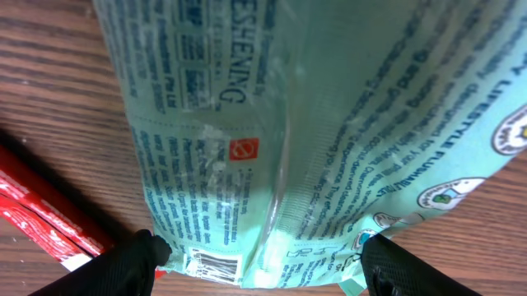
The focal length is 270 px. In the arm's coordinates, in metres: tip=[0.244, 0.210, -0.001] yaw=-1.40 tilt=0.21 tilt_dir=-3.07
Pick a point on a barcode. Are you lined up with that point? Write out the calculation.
Barcode: at (218, 266)
Where the gripper would land: (260, 244)
Gap right in the image: about -0.014 m
Gap up in the image: about -0.007 m
Image right, in the arm's axes = (cos(yaw), sin(yaw)) = (cos(-1.40), sin(-1.40)) = (0.170, -0.985)
Image up, in the arm's axes = (-sin(yaw), cos(yaw)) = (0.985, 0.170)
Move = gap right * image right + gap up * image up = -0.014 * (0.170, -0.985) + (-0.007) * (0.985, 0.170) = (-0.009, 0.013) m
Goal = tip + move = (0.244, 0.210) + (-0.009, 0.013) = (0.235, 0.223) m
Distance to move = sqrt((-0.009)^2 + 0.013^2) = 0.016 m
Lined up (within 0.02 m)? 0.016 < 0.02, so yes
